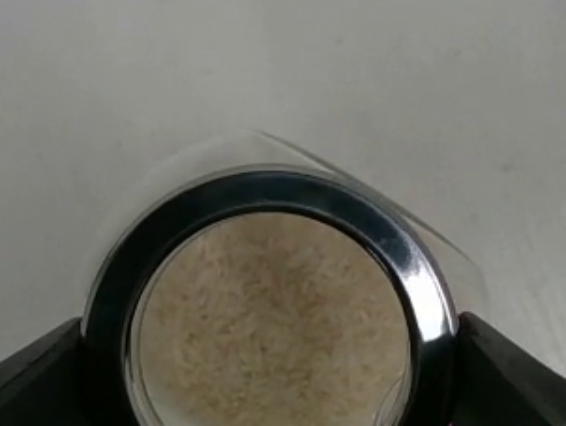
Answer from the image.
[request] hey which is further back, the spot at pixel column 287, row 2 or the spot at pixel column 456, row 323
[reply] The spot at pixel column 287, row 2.
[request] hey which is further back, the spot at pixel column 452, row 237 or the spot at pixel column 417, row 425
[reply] The spot at pixel column 452, row 237.
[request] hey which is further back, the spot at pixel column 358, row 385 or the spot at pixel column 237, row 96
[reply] The spot at pixel column 237, row 96.
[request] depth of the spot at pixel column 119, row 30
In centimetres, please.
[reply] 25.1 cm.
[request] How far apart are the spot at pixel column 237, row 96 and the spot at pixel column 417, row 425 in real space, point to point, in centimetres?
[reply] 14.5 cm.
